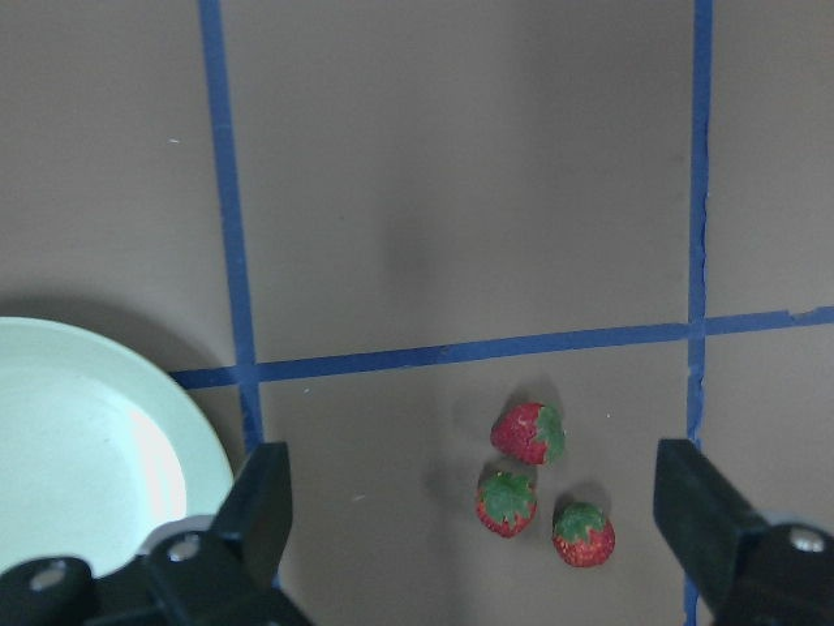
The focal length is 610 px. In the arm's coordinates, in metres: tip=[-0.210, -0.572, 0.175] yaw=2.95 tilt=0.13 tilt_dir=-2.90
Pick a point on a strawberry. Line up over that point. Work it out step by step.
Strawberry: pixel (528, 433)
Where the gripper would land: (420, 340)
Error right in the image ≈ 0.050 m
Error up in the image ≈ -0.044 m
Image right, in the arm's axes = (cos(yaw), sin(yaw)) = (cos(2.95), sin(2.95)) = (-0.982, 0.190)
Image up, in the arm's axes = (-sin(yaw), cos(yaw)) = (-0.190, -0.982)
Move = error right × image right + error up × image up = 0.050 × (-0.982, 0.190) + (-0.044) × (-0.190, -0.982) = (-0.041, 0.053) m
Target = tip + move = (-0.210, -0.572) + (-0.041, 0.053) = (-0.251, -0.519) m
Length of the move = √((-0.041)² + 0.053²) = 0.067 m
Lined up to begin with (within 0.02 m)? 0.067 ≥ 0.02, so no
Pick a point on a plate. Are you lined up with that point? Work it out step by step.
Plate: pixel (111, 455)
Where the gripper would land: (420, 340)
Error right in the image ≈ -0.154 m
Error up in the image ≈ -0.050 m
Image right, in the arm's axes = (cos(yaw), sin(yaw)) = (cos(2.95), sin(2.95)) = (-0.982, 0.190)
Image up, in the arm's axes = (-sin(yaw), cos(yaw)) = (-0.190, -0.982)
Move = error right × image right + error up × image up = -0.154 × (-0.982, 0.190) + (-0.050) × (-0.190, -0.982) = (0.161, 0.020) m
Target = tip + move = (-0.210, -0.572) + (0.161, 0.020) = (-0.049, -0.552) m
Length of the move = √(0.161² + 0.020²) = 0.162 m
Lined up (within 0.02 m)? 0.162 ≥ 0.02, so no
